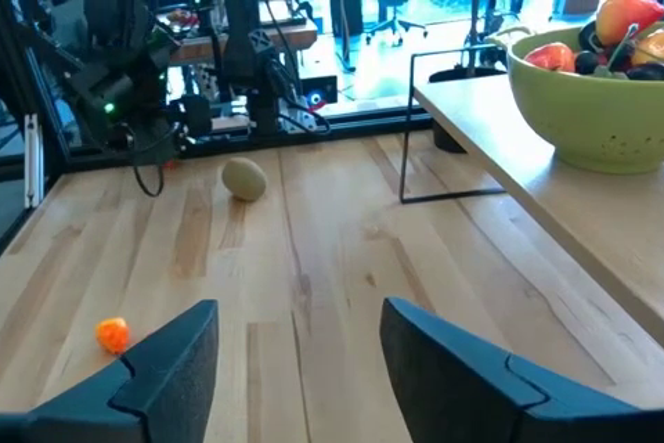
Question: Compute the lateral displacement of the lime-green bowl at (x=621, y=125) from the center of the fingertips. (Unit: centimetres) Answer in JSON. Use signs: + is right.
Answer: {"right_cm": 18.4}

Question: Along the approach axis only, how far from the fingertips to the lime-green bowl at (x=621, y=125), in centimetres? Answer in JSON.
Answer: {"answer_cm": 15.9}

